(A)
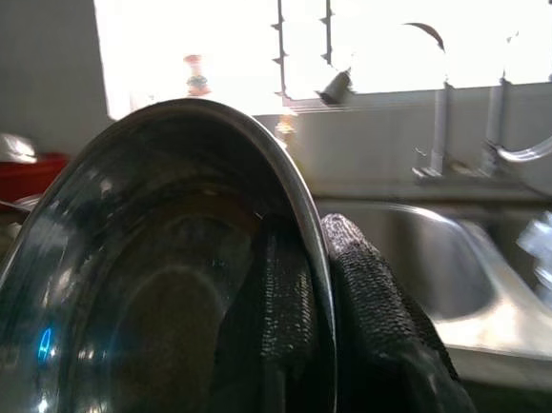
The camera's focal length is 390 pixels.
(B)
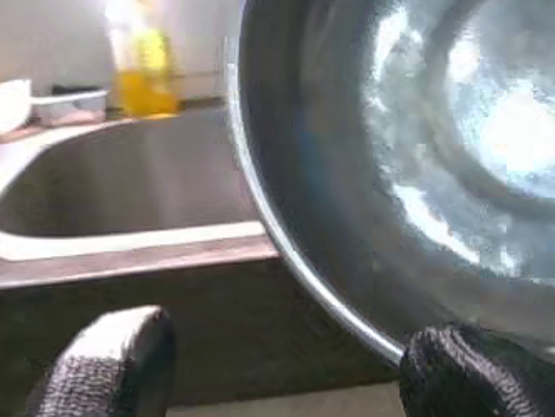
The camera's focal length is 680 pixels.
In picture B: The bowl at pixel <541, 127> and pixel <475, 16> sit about 0.032 m from each other.
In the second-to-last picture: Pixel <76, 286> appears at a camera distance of 0.170 m.
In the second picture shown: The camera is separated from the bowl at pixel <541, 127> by 0.173 m.
